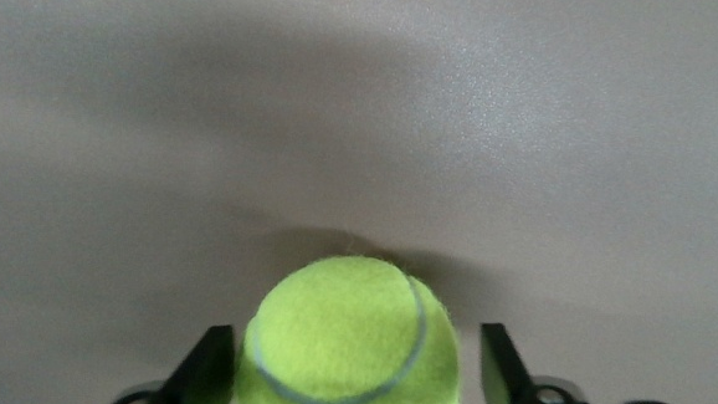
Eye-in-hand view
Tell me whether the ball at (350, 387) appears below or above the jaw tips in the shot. below
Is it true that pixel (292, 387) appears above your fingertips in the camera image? no
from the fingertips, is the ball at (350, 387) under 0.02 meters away no
